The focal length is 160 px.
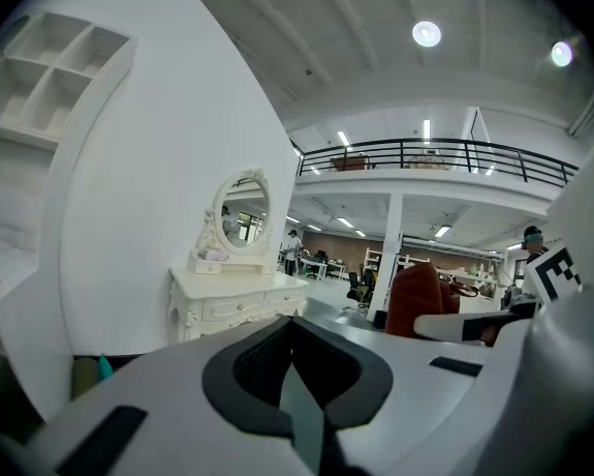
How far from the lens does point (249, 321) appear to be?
847 millimetres

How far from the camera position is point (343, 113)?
3206 millimetres

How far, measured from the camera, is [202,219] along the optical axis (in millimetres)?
913

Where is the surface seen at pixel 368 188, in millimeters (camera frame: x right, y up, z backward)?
(1347, 927, -2751)

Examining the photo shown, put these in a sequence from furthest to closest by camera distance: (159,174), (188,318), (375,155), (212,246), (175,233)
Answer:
(375,155) → (212,246) → (175,233) → (159,174) → (188,318)

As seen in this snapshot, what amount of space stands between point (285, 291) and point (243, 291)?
1.155 ft

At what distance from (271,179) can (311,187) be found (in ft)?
7.771

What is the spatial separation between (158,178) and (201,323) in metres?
0.802

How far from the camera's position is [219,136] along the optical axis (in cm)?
88.6

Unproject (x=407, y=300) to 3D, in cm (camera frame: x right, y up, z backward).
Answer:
(13.0, -7.3, -15.5)

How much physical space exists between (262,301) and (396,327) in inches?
34.81

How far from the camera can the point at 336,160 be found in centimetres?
341.9

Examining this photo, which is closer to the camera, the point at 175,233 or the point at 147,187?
the point at 147,187

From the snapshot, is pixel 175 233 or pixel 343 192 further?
pixel 343 192

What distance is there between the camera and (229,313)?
28.53 inches

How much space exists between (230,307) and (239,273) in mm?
369

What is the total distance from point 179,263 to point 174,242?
0.137 meters

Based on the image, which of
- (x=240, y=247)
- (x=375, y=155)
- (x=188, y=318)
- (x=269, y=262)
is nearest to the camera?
(x=188, y=318)

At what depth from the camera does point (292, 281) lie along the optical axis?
4.071 ft

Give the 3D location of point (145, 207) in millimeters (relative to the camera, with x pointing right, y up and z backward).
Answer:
(-811, 169, -620)

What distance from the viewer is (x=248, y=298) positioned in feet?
2.694

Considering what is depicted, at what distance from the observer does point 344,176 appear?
9.867 feet
